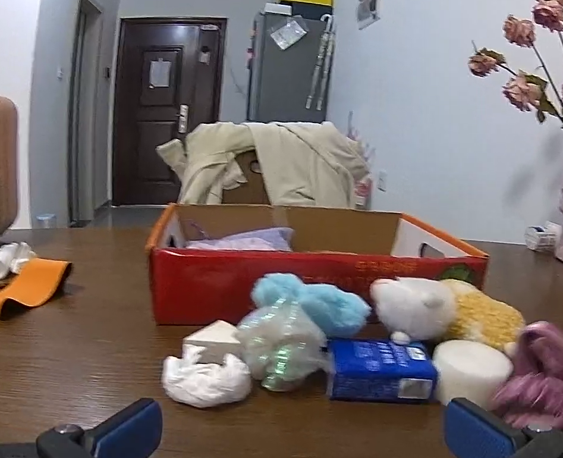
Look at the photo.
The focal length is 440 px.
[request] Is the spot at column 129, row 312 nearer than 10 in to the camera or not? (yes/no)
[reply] no
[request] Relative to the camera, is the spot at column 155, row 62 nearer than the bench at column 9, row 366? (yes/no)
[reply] no
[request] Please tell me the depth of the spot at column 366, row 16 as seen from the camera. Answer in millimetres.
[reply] 2279 mm
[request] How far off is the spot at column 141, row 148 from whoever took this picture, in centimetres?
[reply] 467.6 cm
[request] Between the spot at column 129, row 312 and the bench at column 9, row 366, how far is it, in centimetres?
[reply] 13.7 cm
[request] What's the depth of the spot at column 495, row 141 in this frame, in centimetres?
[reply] 117.7 cm
